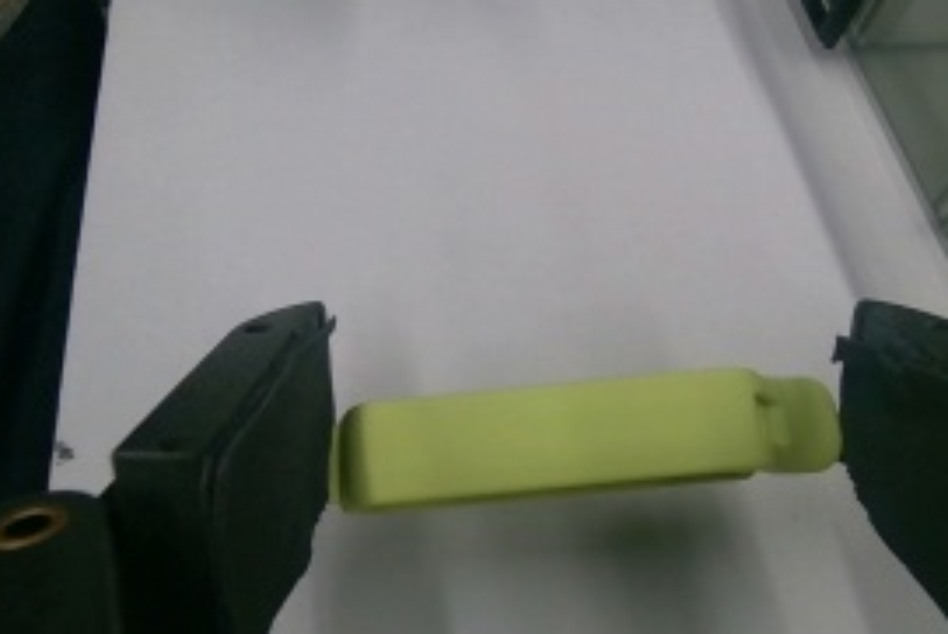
Based on the photo, the length of the small clip is estimated at 5.6 cm.
The true width of the small clip is 1.1 cm.
In this image, the depth of the small clip is roughly 8.1 cm.
